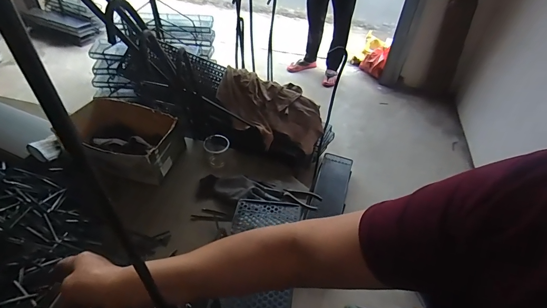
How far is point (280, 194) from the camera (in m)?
0.79
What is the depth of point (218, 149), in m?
0.84
